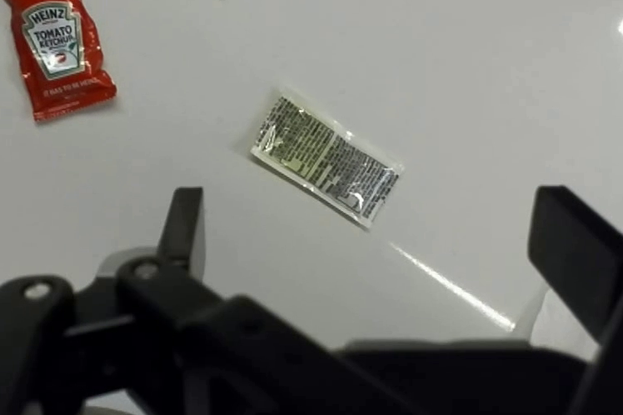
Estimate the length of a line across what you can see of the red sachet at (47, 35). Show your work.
Real size ≈ 3.6 cm
Opposite edges: (16, 45), (93, 22)
Size in the image = sqrt((93 - 16)^2 + (45 - 22)^2) = 80 px
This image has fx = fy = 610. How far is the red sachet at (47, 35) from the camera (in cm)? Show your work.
Depth = focal length * real size / size in the image = 610 * 3.6 / 80 = 27.4 cm
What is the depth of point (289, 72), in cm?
30.6
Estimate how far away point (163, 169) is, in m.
0.300
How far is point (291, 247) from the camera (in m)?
0.317
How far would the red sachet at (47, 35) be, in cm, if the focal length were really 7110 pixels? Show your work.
Depth = focal length * real size / size in the image = 7110 * 3.6 / 80 = 319.9 cm
